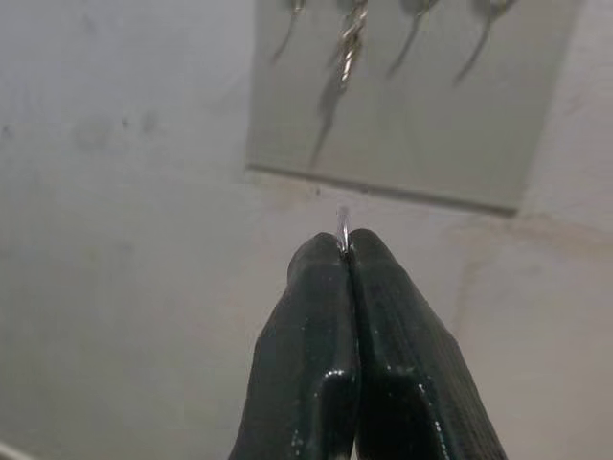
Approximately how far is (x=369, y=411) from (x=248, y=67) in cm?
40.5

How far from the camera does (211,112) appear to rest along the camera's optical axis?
1.443 ft

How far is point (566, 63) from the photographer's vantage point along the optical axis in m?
0.309

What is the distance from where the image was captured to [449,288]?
15.62 inches

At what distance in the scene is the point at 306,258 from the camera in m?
0.083

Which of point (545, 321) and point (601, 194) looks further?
point (545, 321)

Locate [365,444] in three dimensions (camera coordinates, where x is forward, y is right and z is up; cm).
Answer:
(6.4, 1.0, -3.6)

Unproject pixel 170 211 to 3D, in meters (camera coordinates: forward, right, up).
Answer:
(0.501, -0.178, 0.020)

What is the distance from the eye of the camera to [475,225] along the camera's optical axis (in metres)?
0.370

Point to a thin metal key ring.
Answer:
(342, 228)

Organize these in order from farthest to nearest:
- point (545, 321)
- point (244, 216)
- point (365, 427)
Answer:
point (244, 216) > point (545, 321) > point (365, 427)

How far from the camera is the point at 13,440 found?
0.826m

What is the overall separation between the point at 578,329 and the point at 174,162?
0.473 m

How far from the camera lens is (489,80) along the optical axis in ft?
1.083

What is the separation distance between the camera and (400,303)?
68 mm

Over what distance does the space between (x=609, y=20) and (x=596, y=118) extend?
72 millimetres

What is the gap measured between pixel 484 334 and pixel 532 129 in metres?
0.207

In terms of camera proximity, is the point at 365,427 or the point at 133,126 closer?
the point at 365,427
